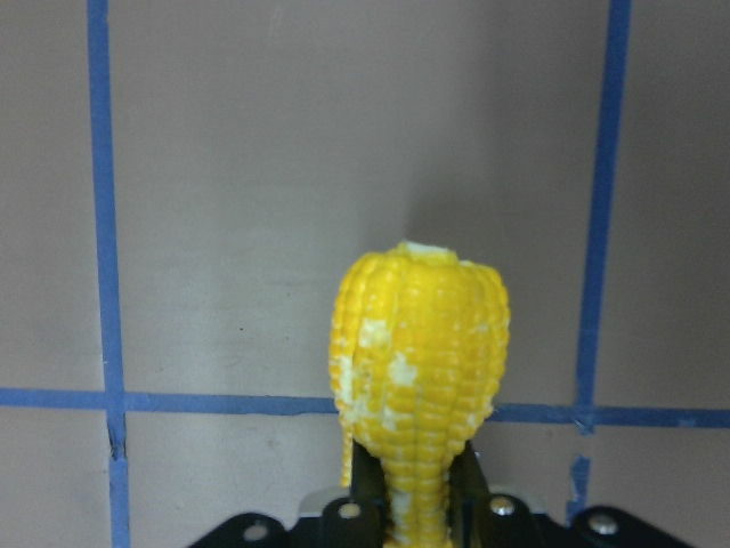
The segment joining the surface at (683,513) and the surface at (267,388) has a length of 22.9 centimetres.
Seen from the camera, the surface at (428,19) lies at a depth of 25.5 centimetres.
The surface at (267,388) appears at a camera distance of 27.1 centimetres.
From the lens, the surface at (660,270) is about 25.8 centimetres away.
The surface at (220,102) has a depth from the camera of 25.5 centimetres.
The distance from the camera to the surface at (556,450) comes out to 27.5 centimetres.
